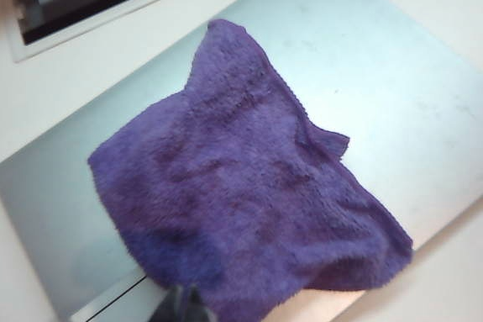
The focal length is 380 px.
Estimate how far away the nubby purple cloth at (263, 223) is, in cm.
22.9
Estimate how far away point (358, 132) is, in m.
0.264
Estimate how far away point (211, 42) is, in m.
0.223
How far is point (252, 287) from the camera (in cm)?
20.2
